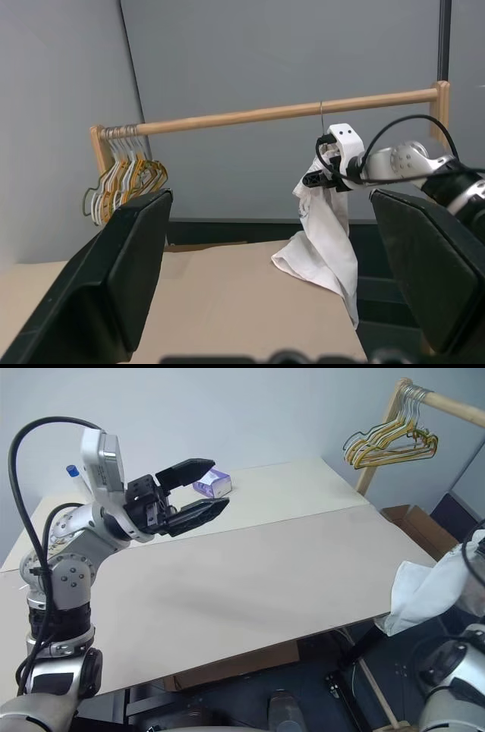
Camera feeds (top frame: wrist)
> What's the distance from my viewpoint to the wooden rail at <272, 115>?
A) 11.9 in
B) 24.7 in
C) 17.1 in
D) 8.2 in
B
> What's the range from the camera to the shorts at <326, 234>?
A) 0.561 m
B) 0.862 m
A
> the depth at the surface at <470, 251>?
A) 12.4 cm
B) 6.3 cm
B
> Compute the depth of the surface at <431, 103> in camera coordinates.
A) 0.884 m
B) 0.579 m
B
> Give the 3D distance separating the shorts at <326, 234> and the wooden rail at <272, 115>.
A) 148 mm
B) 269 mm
B
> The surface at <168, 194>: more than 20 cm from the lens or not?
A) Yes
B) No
B
